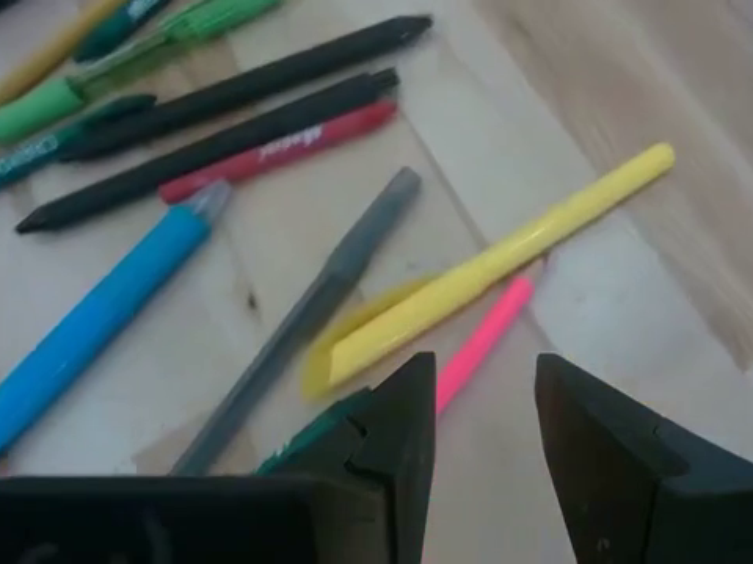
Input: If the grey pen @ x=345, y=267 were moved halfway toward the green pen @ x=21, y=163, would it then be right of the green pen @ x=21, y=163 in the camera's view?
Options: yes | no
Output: yes
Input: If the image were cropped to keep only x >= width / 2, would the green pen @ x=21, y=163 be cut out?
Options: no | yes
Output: yes
